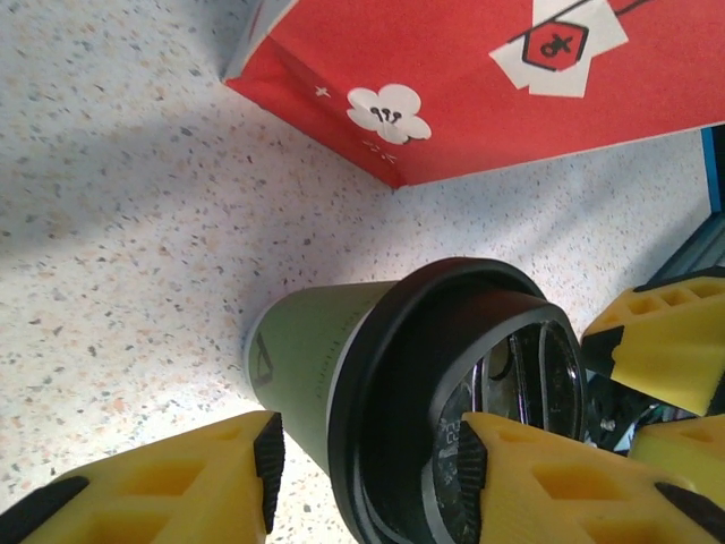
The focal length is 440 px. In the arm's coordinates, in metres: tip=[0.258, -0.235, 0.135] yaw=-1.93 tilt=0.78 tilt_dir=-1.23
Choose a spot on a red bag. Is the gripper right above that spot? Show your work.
Red bag: at (424, 91)
Spot straight below the gripper: (336, 417)
Offset right in the picture ≈ 0.055 m
Offset up in the picture ≈ 0.099 m
Picture right, in the arm's axes = (cos(yaw), sin(yaw)) = (cos(-1.93), sin(-1.93)) = (-0.352, -0.936)
Picture up, in the arm's axes = (-sin(yaw), cos(yaw)) = (0.936, -0.352)
Move = offset right * picture right + offset up * picture up = 0.055 * (-0.352, -0.936) + 0.099 * (0.936, -0.352) = (0.073, -0.086) m
Target = tip + move = (0.258, -0.235) + (0.073, -0.086) = (0.331, -0.321) m
Length of the move = sqrt(0.073^2 + (-0.086)^2) = 0.113 m
Lined up (within 0.02 m)? 0.113 >= 0.02, so no
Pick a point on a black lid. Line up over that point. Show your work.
Black lid: at (421, 340)
Spot straight below the gripper: (336, 417)
Offset right in the picture ≈ 0.020 m
Offset up in the picture ≈ 0.017 m
Picture right, in the arm's axes = (cos(yaw), sin(yaw)) = (cos(-1.93), sin(-1.93)) = (-0.352, -0.936)
Picture up, in the arm's axes = (-sin(yaw), cos(yaw)) = (0.936, -0.352)
Move = offset right * picture right + offset up * picture up = 0.020 * (-0.352, -0.936) + 0.017 * (0.936, -0.352) = (0.009, -0.025) m
Target = tip + move = (0.258, -0.235) + (0.009, -0.025) = (0.267, -0.260) m
Length of the move = sqrt(0.009^2 + (-0.025)^2) = 0.027 m
Already lined up (within 0.02 m)? 0.027 >= 0.02, so no
